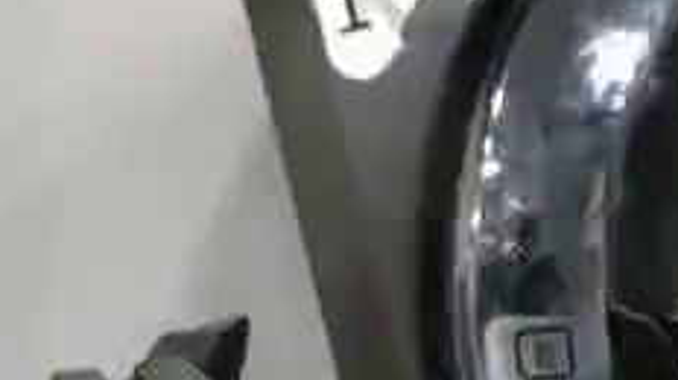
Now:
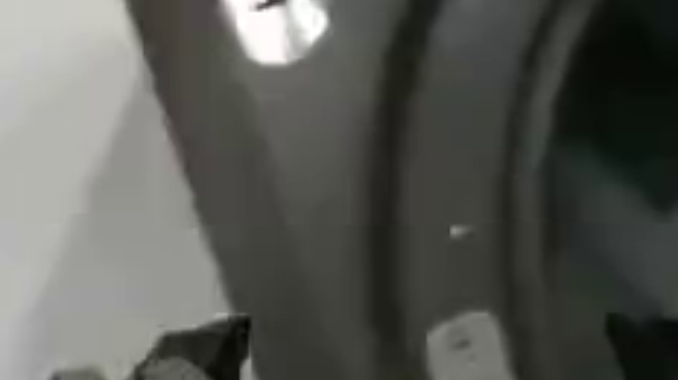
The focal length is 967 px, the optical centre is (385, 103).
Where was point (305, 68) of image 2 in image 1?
[380, 84]
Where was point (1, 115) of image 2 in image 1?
[187, 69]
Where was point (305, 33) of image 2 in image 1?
[382, 55]
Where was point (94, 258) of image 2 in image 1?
[257, 202]
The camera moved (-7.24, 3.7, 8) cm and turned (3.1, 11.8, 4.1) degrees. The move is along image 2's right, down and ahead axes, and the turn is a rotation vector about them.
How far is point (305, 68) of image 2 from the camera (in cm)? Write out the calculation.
Same point in image 1: (380, 84)
Lens distortion: small
With the camera's turn undone = (380, 84) rotated by (-3.1, -11.8, -4.1) degrees = (178, 144)
Parallax in x = 178 - 305 = -127 px
Pixels from centre = 178 - 385 = -207 px
Depth = (focal length * move right - pixels from centre * move ahead) / parallax = (967 * (-7.24) - (-207) * 8) / (-127) = (-7001.08 - (-1656)) / (-127) = -5345.08 / (-127) = 42.1 cm
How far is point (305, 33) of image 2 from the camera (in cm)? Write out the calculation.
Same point in image 1: (382, 55)
Lens distortion: small
With the camera's turn undone = (382, 55) rotated by (-3.1, -11.8, -4.1) degrees = (178, 115)
Parallax in x = 178 - 305 = -127 px
Pixels from centre = 178 - 385 = -207 px
Depth = (focal length * move right - pixels from centre * move ahead) / parallax = (967 * (-7.24) - (-207) * 8) / (-127) = (-7001.08 - (-1656)) / (-127) = -5345.08 / (-127) = 42.1 cm
